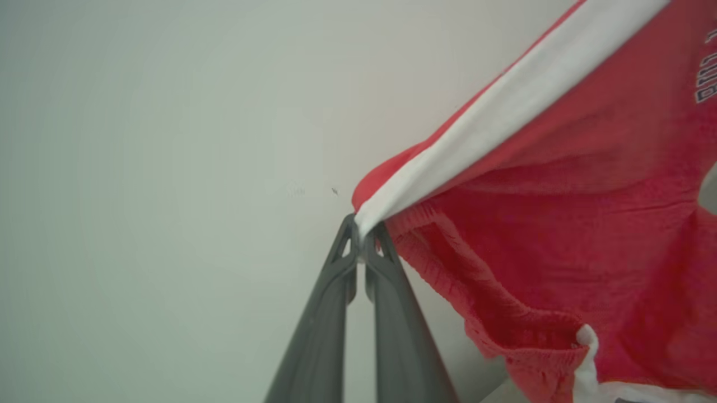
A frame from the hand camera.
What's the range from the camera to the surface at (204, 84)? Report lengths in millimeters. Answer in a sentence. The surface at (204, 84) sits about 204 millimetres away.
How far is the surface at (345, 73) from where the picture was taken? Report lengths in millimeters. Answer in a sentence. The surface at (345, 73) sits about 227 millimetres away.
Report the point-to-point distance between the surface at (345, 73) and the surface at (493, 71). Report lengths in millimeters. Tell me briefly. About 145 millimetres.
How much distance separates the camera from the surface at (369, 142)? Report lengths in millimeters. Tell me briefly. Maybe 242 millimetres.
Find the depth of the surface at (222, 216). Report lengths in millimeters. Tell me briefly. About 224 millimetres from the camera.
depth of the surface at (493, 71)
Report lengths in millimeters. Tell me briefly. About 259 millimetres.
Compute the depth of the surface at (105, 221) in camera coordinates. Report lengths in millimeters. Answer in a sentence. It's roughly 204 millimetres from the lens.
